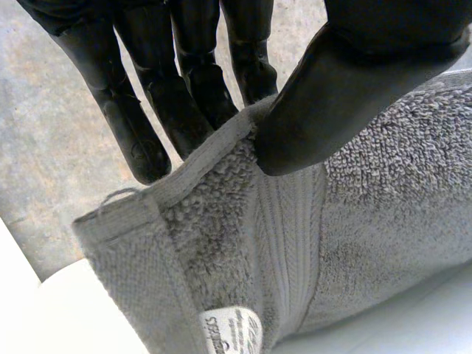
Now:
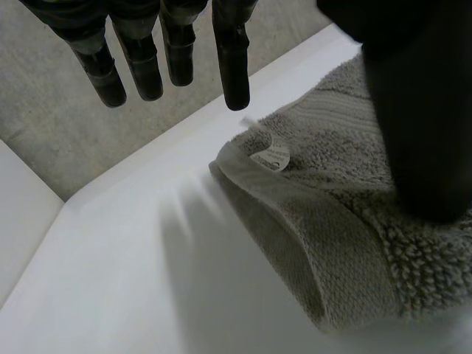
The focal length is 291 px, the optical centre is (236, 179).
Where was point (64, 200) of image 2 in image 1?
[41, 280]
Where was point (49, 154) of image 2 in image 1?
[40, 239]
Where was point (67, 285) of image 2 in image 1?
out of view
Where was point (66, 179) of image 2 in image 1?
[47, 261]
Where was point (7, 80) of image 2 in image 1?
[26, 180]
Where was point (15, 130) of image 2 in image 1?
[19, 217]
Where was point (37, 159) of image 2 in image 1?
[29, 242]
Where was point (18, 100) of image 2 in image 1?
[29, 195]
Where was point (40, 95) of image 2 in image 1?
[48, 193]
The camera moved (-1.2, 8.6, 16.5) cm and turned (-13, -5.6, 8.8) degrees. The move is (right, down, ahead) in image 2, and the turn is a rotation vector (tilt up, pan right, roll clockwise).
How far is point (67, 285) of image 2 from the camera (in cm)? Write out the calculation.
In image 1: out of view, so can't triangulate
Depth ≈ 25.2 cm
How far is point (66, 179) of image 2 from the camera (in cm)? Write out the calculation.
In image 1: (47, 261)
Lens distortion: small
With the camera's turn undone = (47, 261) rotated by (13, 5.6, -8.8) degrees = (101, 214)
Parallax in x = 101 - 66 = 35 px
Pixels from centre = 101 - 236 = -135 px
Depth = (focal length * move right - pixels from centre * move ahead) / parallax = (291 * (-1.2) - (-135) * 16.5) / 35 = (-349.2 - (-2227.5)) / 35 = 1878.3 / 35 = 53.7 cm
